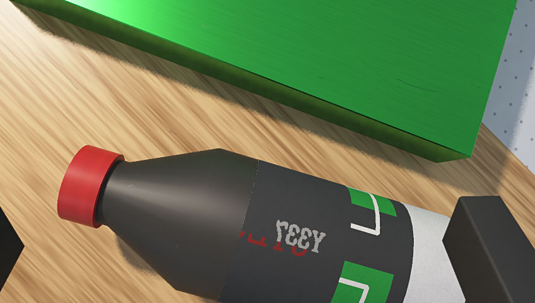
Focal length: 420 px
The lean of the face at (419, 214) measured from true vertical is 28 degrees.
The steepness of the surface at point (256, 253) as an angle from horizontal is 11 degrees.
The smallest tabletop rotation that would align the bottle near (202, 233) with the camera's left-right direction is 16 degrees.
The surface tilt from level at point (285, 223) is 17 degrees.
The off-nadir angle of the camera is 8 degrees.
